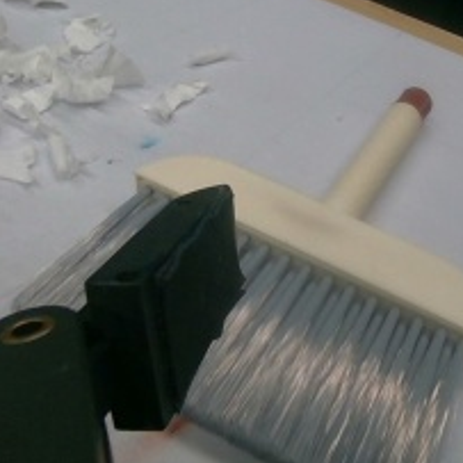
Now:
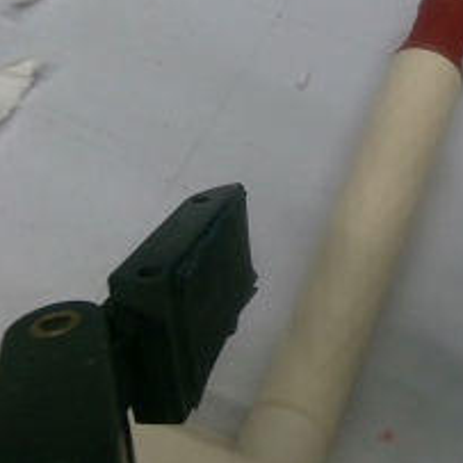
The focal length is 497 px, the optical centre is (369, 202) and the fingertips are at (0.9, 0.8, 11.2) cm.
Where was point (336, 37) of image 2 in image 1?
[358, 103]
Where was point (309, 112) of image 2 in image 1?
[342, 129]
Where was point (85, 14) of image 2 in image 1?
[230, 74]
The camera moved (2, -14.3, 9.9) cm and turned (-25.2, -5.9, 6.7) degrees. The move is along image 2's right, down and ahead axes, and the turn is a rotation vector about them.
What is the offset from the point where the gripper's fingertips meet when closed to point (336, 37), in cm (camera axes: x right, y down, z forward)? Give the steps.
In image 1: (358, 103)
Lens distortion: small
Without the rotation = (358, 103) rotated by (25.2, 5.9, -6.7) degrees = (384, -166)
Disparity in y = -166 - 37 = -203 px
Pixels from centre = -166 - 202 = -368 px
Depth = (focal length * move down - pixels from centre * move ahead) / disparity = (497 * (-14.3) - (-368) * 9.9) / (-203) = (-7107.1 - (-3643.2)) / (-203) = -3463.9 / (-203) = 17.1 cm
Right of the camera = (x - centre x) * depth / focal length = (336 - 369) * 17.1 / 497 = -1.1 cm
Down from the camera = (y - centre y) * depth / focal length = (37 - 202) * 17.1 / 497 = -5.7 cm
From the fingertips = (right, down, depth) - fingertips = (-1.1, -5.7, 17.1) - (0.9, 0.8, 11.2) = (-2.0, -6.5, 5.9) cm
Between the fingers? no
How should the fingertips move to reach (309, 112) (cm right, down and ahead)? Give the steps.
In image 1: (342, 129)
Lens distortion: small
Without the rotation = (342, 129) rotated by (25.2, 5.9, -6.7) degrees = (369, -126)
Disparity in y = -126 - 112 = -238 px
Pixels from centre = -126 - 202 = -328 px
Depth = (focal length * move down - pixels from centre * move ahead) / disparity = (497 * (-14.3) - (-328) * 9.9) / (-238) = (-7107.1 - (-3247.2)) / (-238) = -3859.9 / (-238) = 16.2 cm
Right of the camera = (x - centre x) * depth / focal length = (309 - 369) * 16.2 / 497 = -2.0 cm
Down from the camera = (y - centre y) * depth / focal length = (112 - 202) * 16.2 / 497 = -2.9 cm
From the fingertips = (right, down, depth) - fingertips = (-2.0, -2.9, 16.2) - (0.9, 0.8, 11.2) = (-2.9, -3.7, 5.0) cm
Between the fingers? no
